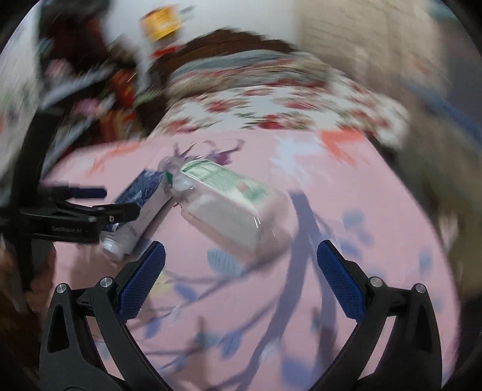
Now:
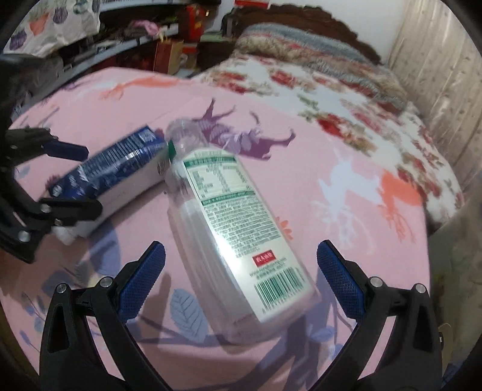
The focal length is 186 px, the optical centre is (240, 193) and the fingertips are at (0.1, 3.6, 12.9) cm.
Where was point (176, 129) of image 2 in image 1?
[165, 163]
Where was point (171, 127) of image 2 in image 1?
[161, 165]
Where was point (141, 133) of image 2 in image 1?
[144, 173]
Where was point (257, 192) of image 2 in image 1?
[227, 168]
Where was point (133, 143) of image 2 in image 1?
[143, 180]
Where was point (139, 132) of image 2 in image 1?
[142, 174]
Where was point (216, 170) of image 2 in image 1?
[200, 167]
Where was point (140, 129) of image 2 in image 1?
[142, 172]
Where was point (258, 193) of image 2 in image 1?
[227, 168]
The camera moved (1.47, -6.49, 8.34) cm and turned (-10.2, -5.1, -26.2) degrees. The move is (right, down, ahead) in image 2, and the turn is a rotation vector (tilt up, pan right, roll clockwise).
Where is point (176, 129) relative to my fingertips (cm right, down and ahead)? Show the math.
In image 1: (165, 163)
Lens distortion: small
With the camera's turn undone = (165, 163) rotated by (10.2, 5.1, 26.2) degrees = (208, 102)
Disparity in x = 208 - 176 = 32 px
Pixels from centre = 208 - 240 = -32 px
Depth = (focal length * move right - pixels from centre * move ahead) / disparity = (186 * 1.47 - (-32) * 8.34) / 32 = (273.42 - (-266.88)) / 32 = 540.3 / 32 = 16.9 cm
Right of the camera ~ -6.3 cm
Down from the camera ~ -6.4 cm
Offset = (right, down, depth) - fingertips = (-6.3, -6.4, 16.9) - (0.1, 3.6, 12.9) = (-6.4, -10.0, 4.0) cm
Between the fingers? no
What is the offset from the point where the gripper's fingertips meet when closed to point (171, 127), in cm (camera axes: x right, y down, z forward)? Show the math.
In image 1: (161, 165)
Lens distortion: small
With the camera's turn undone = (161, 165) rotated by (10.2, 5.1, 26.2) degrees = (204, 102)
Disparity in x = 204 - 171 = 33 px
Pixels from centre = 204 - 240 = -36 px
Depth = (focal length * move right - pixels from centre * move ahead) / disparity = (186 * 1.47 - (-36) * 8.34) / 33 = (273.42 - (-300.24)) / 33 = 573.66 / 33 = 17.4 cm
Right of the camera ~ -7.1 cm
Down from the camera ~ -6.7 cm
Offset = (right, down, depth) - fingertips = (-7.1, -6.7, 17.4) - (0.1, 3.6, 12.9) = (-7.2, -10.3, 4.5) cm
Between the fingers? no
